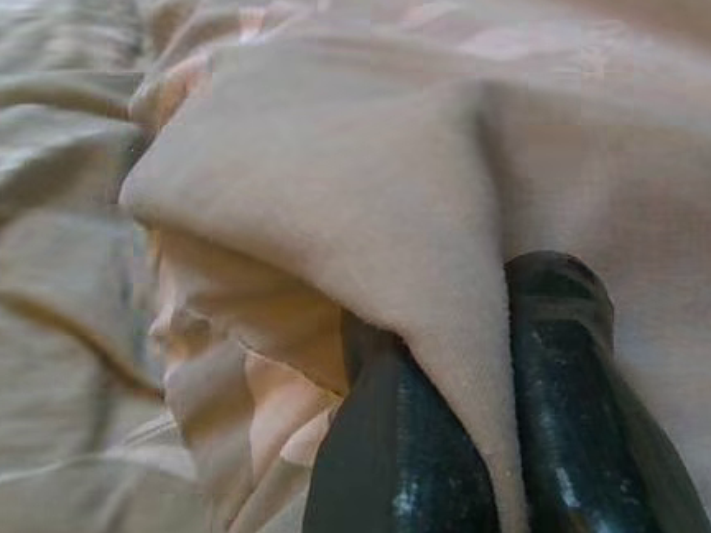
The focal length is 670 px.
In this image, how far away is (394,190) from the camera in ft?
0.273

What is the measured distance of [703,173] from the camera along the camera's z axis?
10.7 cm

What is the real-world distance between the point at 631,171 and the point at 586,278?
0.045 metres

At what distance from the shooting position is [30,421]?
0.305 m

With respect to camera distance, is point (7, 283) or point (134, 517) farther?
point (7, 283)

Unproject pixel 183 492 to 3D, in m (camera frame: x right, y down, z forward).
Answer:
(-0.071, 0.095, 0.287)

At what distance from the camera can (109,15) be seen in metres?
0.448

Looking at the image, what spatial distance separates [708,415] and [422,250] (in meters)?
0.050

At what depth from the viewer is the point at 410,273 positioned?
2.81 inches

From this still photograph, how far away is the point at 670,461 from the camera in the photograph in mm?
58

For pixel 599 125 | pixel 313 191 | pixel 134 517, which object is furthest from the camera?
pixel 134 517

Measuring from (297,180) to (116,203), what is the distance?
30.0cm

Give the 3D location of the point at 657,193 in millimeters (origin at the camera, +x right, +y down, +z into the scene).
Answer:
(51, -12, 105)

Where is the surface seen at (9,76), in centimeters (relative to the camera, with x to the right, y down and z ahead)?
(-20.2, -11.2, 40.8)

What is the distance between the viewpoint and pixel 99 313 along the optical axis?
331 mm

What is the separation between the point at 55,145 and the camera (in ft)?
1.239

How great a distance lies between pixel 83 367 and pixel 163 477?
0.067 metres

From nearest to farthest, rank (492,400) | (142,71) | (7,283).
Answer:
(492,400) < (7,283) < (142,71)

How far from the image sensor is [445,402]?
0.062 meters

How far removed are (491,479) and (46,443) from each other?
287mm

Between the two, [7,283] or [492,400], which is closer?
[492,400]

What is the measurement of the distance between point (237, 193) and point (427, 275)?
4.3 centimetres
